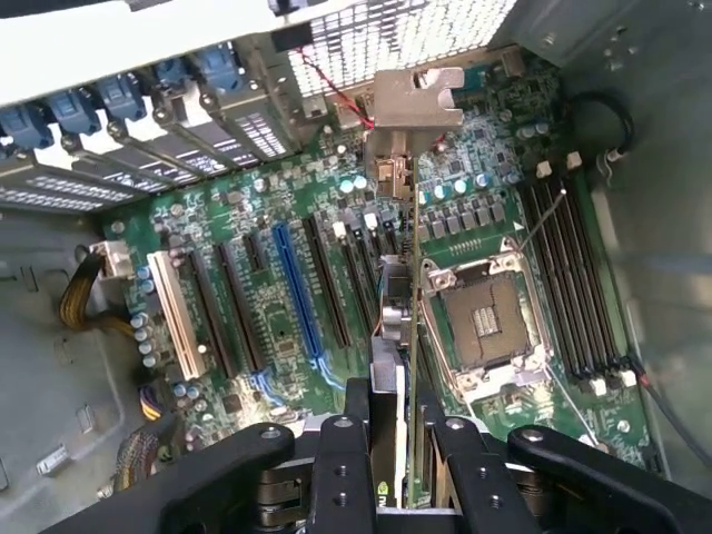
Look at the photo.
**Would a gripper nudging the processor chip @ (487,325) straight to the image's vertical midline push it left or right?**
Left

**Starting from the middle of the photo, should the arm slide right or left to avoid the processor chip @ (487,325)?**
Left

